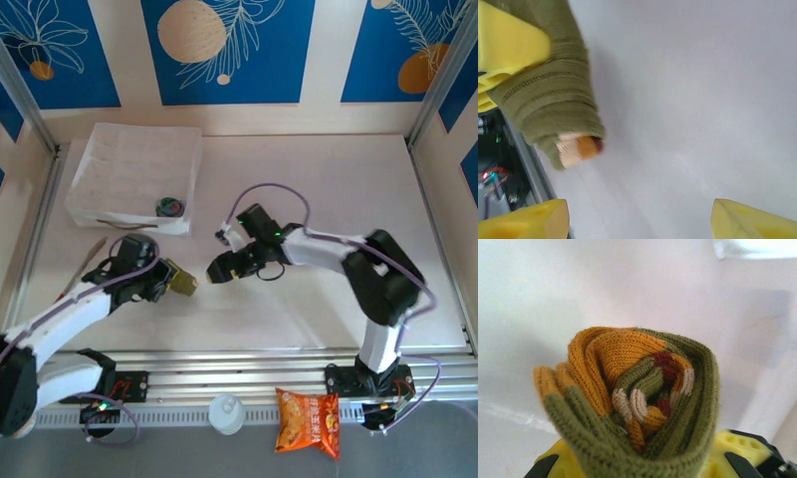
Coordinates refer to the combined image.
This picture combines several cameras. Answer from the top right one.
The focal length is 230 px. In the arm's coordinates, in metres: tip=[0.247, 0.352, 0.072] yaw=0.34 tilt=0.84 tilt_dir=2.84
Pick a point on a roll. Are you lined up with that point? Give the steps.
Roll: pixel (549, 86)
Spot straight below the gripper: (710, 183)
Error right in the image ≈ -0.057 m
Error up in the image ≈ 0.056 m
Image right, in the arm's axes = (cos(yaw), sin(yaw)) = (cos(0.34), sin(0.34)) = (0.943, 0.333)
Image up, in the arm's axes = (-sin(yaw), cos(yaw)) = (-0.333, 0.943)
Move = error right · image right + error up · image up = -0.057 · (0.943, 0.333) + 0.056 · (-0.333, 0.943) = (-0.072, 0.034) m
Goal = tip + move = (0.247, 0.352) + (-0.072, 0.034) = (0.175, 0.386) m
Distance to move = √((-0.072)² + 0.034²) = 0.080 m
Lined up (within 0.02 m)? 0.080 ≥ 0.02, so no
